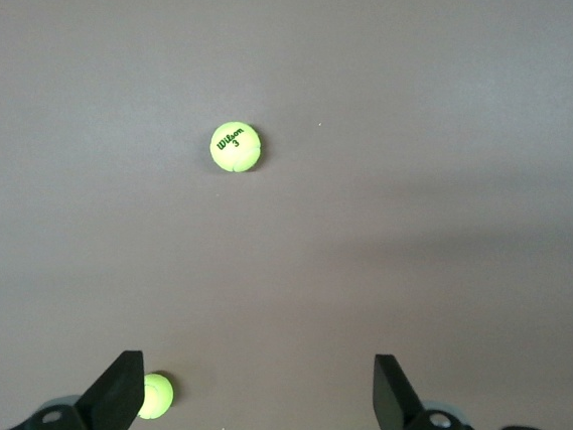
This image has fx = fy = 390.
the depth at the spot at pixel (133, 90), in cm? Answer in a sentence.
The camera is 57.0 cm from the spot at pixel (133, 90).

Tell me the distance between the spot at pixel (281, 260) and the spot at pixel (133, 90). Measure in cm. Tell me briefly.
Straight line: 33.2 cm.

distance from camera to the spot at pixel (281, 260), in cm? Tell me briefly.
60.1 cm from the camera.

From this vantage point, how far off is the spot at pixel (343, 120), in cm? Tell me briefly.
About 56.5 cm.

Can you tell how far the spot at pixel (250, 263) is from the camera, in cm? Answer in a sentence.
The depth is 60.4 cm.

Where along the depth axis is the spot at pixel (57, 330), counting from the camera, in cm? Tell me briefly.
Roughly 63.8 cm from the viewpoint.

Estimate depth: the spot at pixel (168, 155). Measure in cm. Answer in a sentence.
I'd say 58.4 cm.

